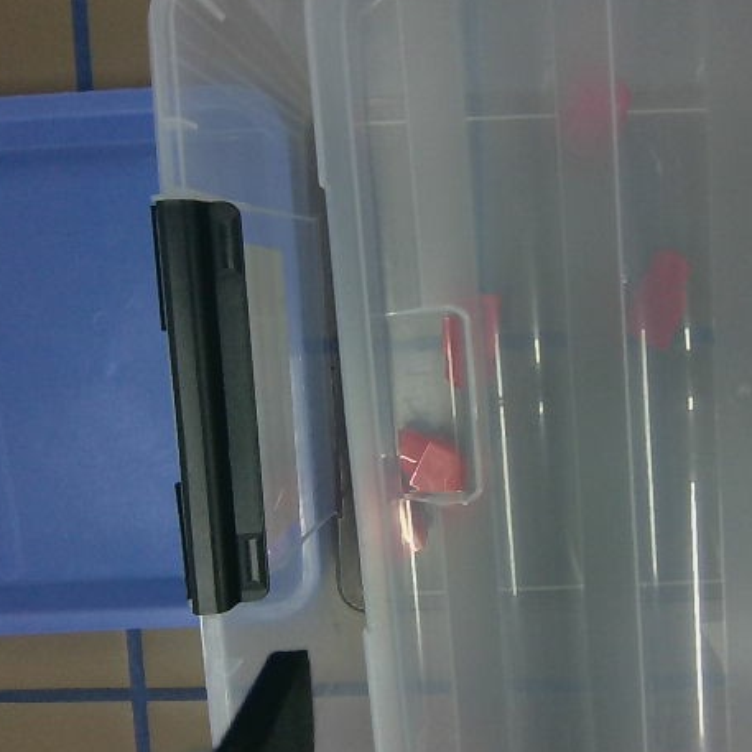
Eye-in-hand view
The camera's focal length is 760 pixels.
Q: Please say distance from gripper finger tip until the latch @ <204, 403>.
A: 8.3 in
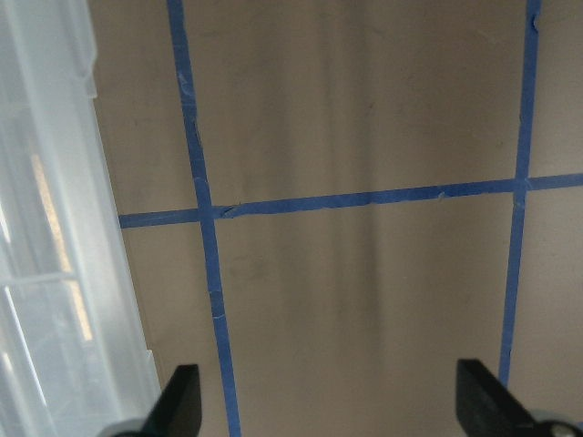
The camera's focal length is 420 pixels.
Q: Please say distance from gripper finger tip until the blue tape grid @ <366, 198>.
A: 6.9 in
